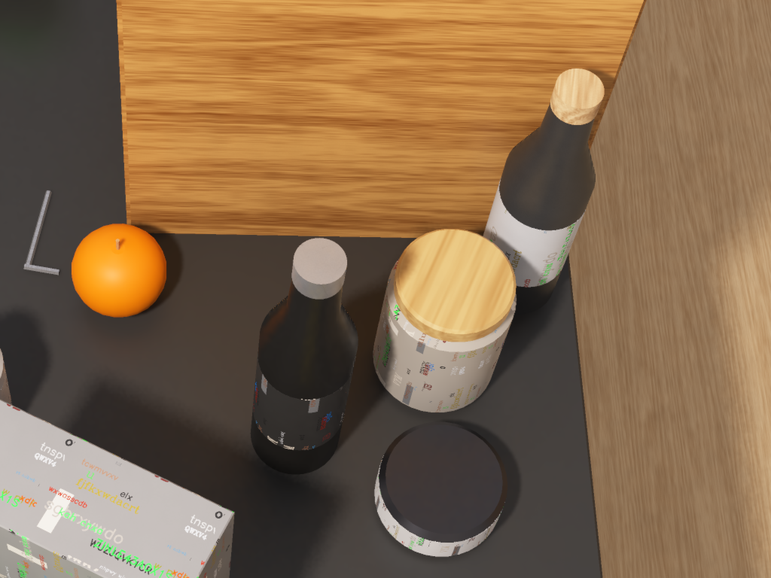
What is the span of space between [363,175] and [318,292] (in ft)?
0.745

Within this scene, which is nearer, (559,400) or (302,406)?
(302,406)

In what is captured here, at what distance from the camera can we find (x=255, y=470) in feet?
3.684

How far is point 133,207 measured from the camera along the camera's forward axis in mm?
1174

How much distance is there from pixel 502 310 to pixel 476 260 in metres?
0.039

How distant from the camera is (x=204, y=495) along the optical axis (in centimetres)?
111.0

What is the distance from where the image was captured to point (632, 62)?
2.167 metres

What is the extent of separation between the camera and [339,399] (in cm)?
104.6

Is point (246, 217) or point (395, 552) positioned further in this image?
point (246, 217)

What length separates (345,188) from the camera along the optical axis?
1.164 metres

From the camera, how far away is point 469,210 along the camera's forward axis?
1197mm

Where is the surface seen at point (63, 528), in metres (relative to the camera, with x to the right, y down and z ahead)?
(-0.167, 0.125, 0.875)

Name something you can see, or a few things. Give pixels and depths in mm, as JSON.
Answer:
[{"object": "jar", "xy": [444, 320], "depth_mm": 1061}, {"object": "can", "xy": [440, 489], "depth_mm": 1092}]

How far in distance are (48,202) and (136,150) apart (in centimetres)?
12.3

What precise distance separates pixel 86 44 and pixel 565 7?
0.434 m

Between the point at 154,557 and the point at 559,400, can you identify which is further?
the point at 559,400

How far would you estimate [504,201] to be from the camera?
1108 millimetres

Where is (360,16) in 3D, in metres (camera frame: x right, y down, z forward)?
(-0.015, -0.162, 1.001)
